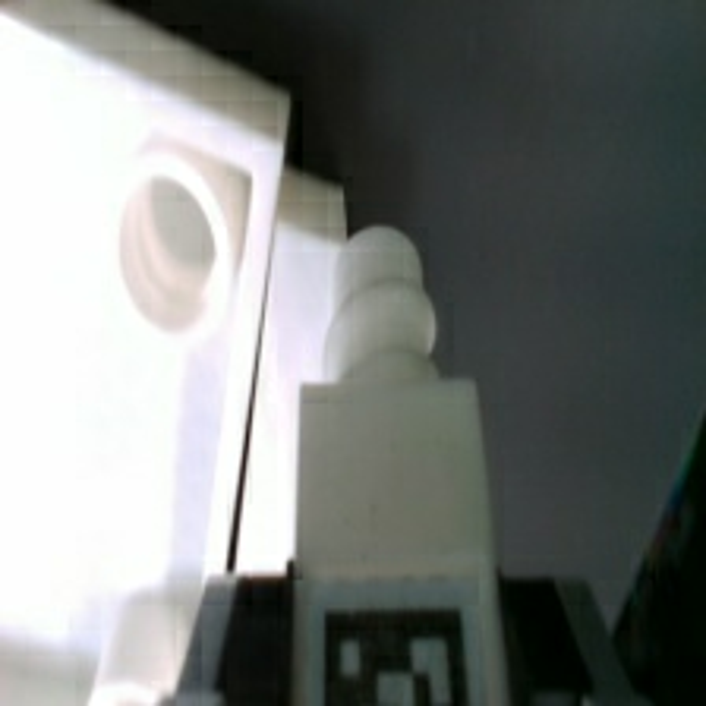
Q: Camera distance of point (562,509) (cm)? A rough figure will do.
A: 20 centimeters
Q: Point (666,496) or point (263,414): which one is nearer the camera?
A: Point (263,414)
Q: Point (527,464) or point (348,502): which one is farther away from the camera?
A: Point (527,464)
